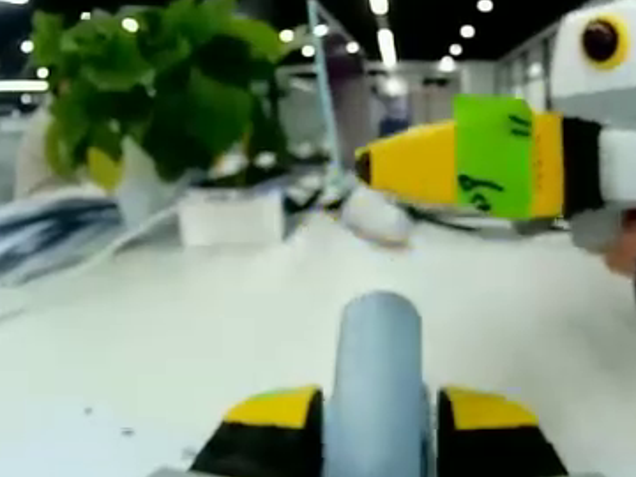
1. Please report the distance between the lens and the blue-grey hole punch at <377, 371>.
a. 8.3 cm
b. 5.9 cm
a
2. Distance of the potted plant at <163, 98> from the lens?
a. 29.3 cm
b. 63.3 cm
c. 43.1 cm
a
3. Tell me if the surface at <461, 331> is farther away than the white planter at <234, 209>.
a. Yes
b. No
b
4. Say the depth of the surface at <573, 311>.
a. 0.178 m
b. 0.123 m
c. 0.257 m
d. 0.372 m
a
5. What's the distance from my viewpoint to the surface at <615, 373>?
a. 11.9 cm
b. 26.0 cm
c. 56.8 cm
a
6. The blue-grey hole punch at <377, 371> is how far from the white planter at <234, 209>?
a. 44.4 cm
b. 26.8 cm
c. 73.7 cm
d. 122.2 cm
b
